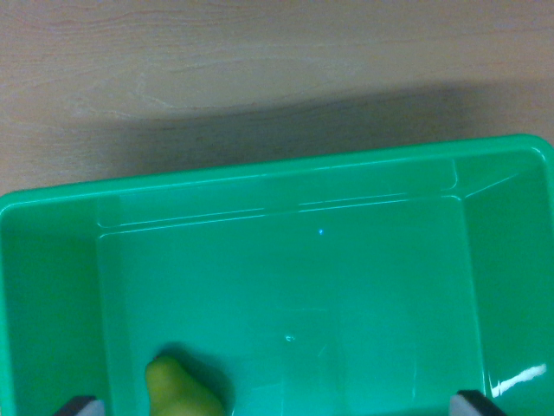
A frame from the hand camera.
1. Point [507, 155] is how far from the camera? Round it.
38 centimetres
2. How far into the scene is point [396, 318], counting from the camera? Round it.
49 centimetres
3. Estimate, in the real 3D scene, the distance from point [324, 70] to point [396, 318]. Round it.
24 centimetres
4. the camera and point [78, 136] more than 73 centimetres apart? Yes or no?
no
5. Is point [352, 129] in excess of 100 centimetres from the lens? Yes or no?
no
